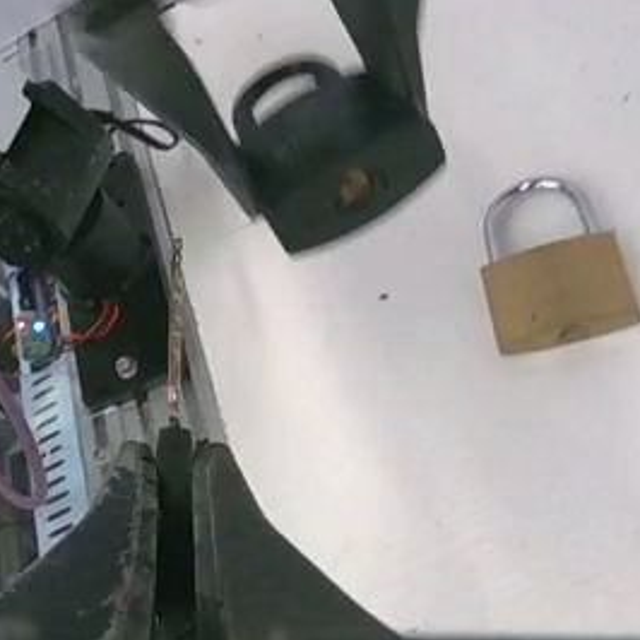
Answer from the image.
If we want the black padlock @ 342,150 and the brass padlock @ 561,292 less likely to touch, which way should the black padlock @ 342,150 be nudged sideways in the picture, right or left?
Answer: Left.
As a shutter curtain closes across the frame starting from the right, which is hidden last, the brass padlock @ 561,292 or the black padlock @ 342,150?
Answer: The black padlock.
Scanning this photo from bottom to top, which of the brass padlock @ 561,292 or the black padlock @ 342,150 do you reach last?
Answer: The black padlock.
